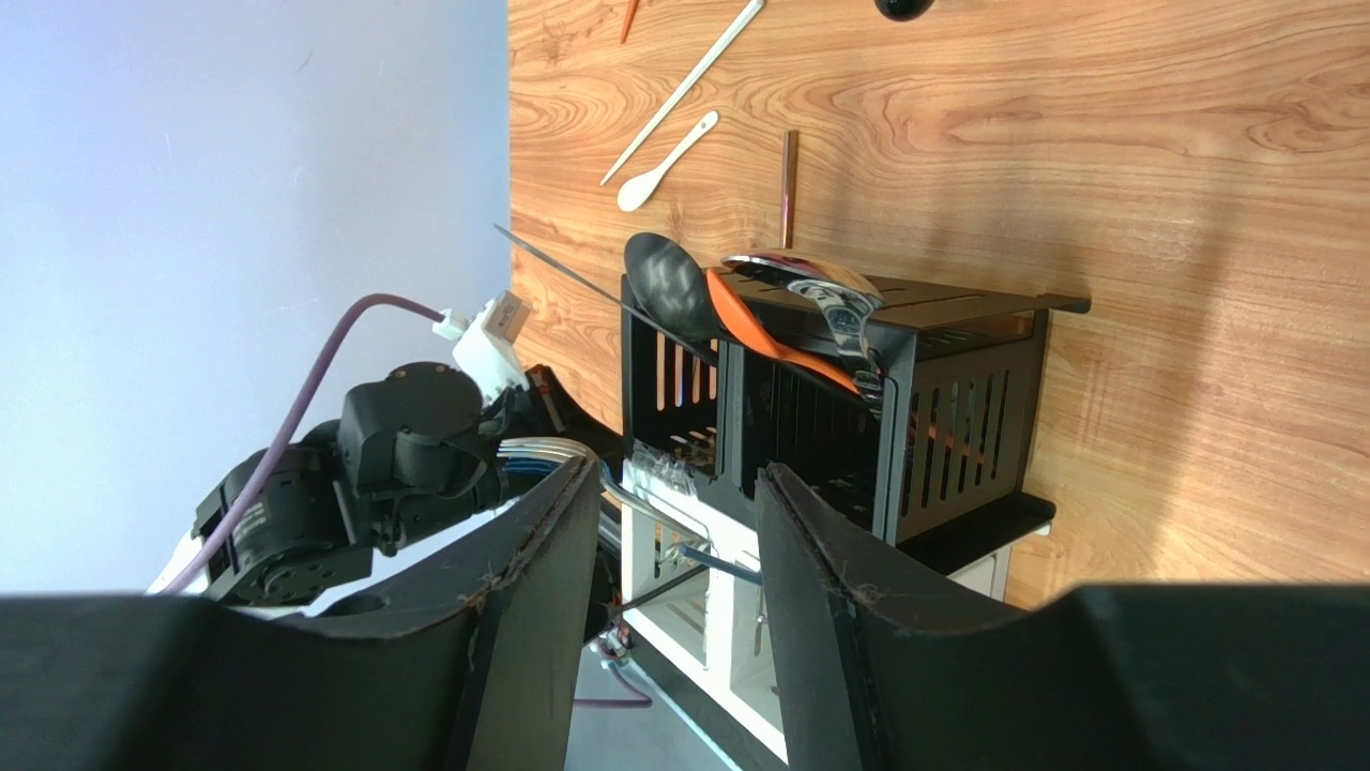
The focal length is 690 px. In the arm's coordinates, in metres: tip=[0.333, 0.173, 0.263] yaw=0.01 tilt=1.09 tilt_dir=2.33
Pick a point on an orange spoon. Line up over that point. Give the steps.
Orange spoon: pixel (734, 314)
Where the gripper would land: (1140, 358)
Offset right in the picture ≈ -0.080 m
Offset up in the picture ≈ 0.023 m
Picture right, in the arm's axes = (cos(yaw), sin(yaw)) = (cos(0.01), sin(0.01)) = (1.000, 0.010)
Picture up, in the arm's axes = (-sin(yaw), cos(yaw)) = (-0.010, 1.000)
Move = offset right * picture right + offset up * picture up = -0.080 * (1.000, 0.010) + 0.023 * (-0.010, 1.000) = (-0.080, 0.022) m
New position = tip + move = (0.333, 0.173) + (-0.080, 0.022) = (0.253, 0.195) m
Distance to move = sqrt((-0.080)^2 + 0.022^2) = 0.083 m
Already lined up (within 0.02 m)? 0.083 >= 0.02, so no
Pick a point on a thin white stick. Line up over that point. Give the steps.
Thin white stick: pixel (697, 73)
Where the gripper would land: (1140, 358)
Offset right in the picture ≈ -0.298 m
Offset up in the picture ≈ 0.176 m
Picture right, in the arm's axes = (cos(yaw), sin(yaw)) = (cos(0.01), sin(0.01)) = (1.000, 0.010)
Picture up, in the arm's axes = (-sin(yaw), cos(yaw)) = (-0.010, 1.000)
Move = offset right * picture right + offset up * picture up = -0.298 * (1.000, 0.010) + 0.176 * (-0.010, 1.000) = (-0.300, 0.173) m
New position = tip + move = (0.333, 0.173) + (-0.300, 0.173) = (0.033, 0.346) m
Distance to move = sqrt((-0.300)^2 + 0.173^2) = 0.346 m
Already lined up (within 0.02 m)? 0.346 >= 0.02, so no
